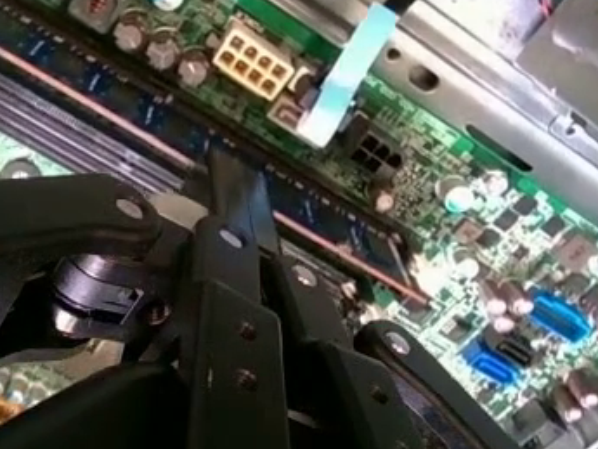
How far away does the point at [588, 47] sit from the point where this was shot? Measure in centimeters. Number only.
17.2
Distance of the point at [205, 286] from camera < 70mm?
no
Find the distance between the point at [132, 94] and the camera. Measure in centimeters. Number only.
16.0
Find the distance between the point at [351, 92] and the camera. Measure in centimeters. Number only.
16.7
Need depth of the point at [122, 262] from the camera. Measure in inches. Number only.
4.1
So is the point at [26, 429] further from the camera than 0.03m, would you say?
yes
